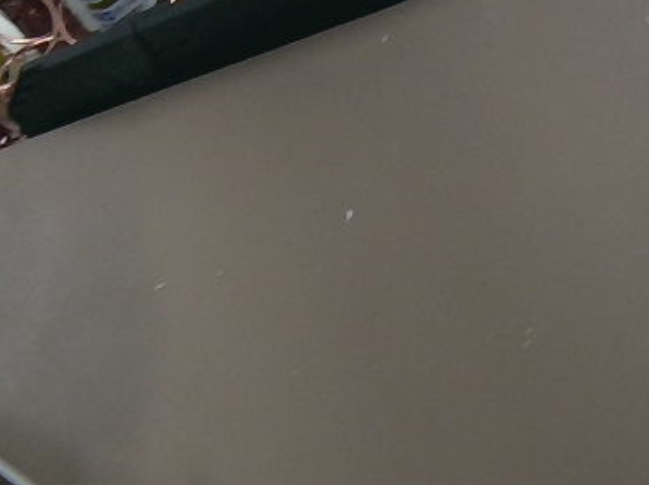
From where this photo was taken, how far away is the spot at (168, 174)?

About 52.4 centimeters from the camera.

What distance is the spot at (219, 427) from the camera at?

Estimated at 45.4 centimeters.

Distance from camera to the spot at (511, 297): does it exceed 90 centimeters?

no

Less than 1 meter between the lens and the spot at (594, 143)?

yes

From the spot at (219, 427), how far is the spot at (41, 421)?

About 10.7 centimeters, straight-line.

